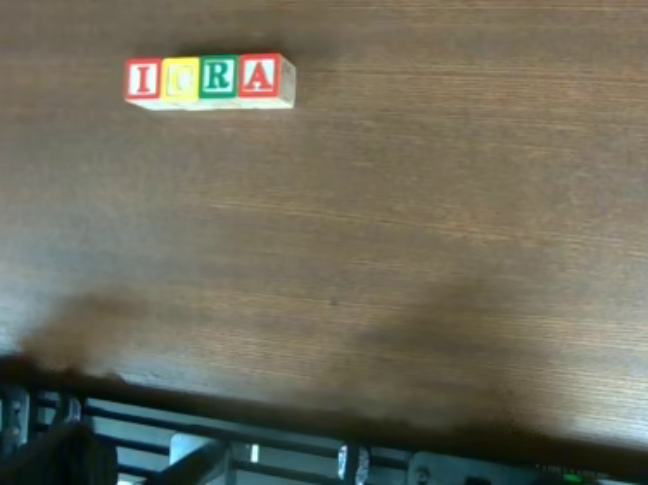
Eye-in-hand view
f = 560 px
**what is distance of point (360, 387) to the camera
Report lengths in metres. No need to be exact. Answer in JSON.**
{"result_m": 0.39}

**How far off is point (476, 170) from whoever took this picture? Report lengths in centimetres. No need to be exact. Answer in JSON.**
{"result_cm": 37}

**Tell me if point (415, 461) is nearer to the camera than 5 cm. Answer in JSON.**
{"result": false}

